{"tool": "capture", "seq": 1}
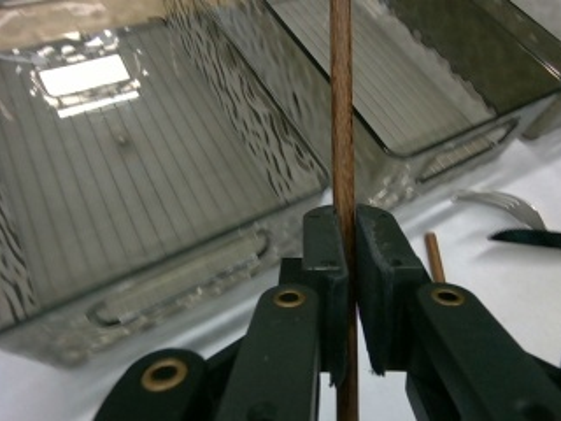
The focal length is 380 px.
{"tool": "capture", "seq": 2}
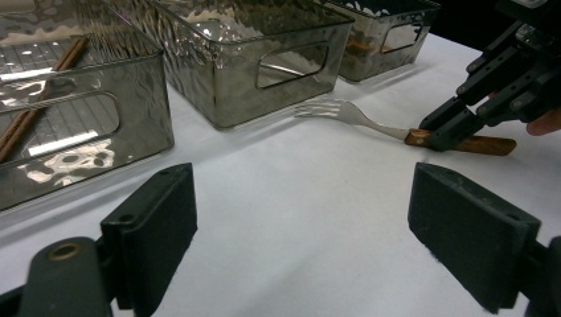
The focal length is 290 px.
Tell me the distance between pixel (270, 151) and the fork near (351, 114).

Around 0.092 m.

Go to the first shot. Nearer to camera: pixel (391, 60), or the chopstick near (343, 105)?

Closer: the chopstick near (343, 105)

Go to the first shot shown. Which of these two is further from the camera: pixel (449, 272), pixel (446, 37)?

pixel (446, 37)

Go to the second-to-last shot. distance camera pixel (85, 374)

The camera is 0.203 m from pixel (85, 374).

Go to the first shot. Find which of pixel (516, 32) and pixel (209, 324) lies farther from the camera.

Pixel (516, 32) is more distant.

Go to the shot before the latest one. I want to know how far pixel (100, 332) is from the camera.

It's roughly 0.182 m from the lens.

